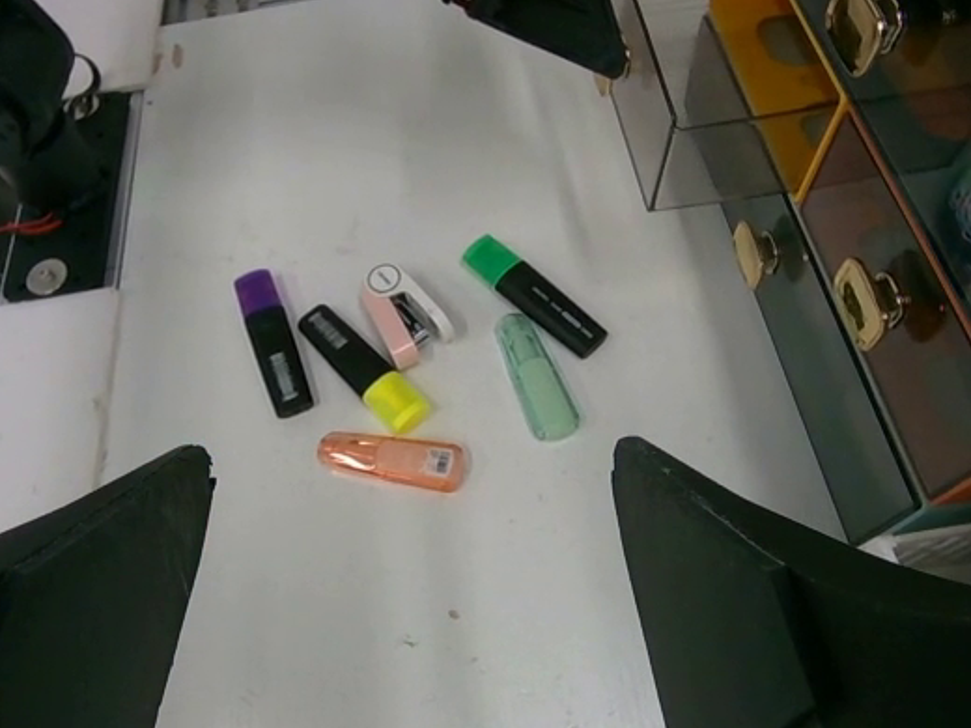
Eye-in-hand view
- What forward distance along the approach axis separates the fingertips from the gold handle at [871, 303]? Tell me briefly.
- The gold handle at [871, 303] is 13.2 centimetres ahead.
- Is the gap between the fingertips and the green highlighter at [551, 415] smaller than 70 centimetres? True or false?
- True.
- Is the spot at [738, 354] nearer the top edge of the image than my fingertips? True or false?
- True.
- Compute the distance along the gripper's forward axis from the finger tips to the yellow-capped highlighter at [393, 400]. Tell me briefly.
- 17.9 centimetres forward.
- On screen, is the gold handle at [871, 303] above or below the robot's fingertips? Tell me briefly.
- In the picture, the gold handle at [871, 303] is above the robot's fingertips.
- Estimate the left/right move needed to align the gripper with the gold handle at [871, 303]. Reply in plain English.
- Roughly 18.6 centimetres to the right for the gold handle at [871, 303].
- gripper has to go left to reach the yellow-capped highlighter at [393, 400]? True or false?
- True.
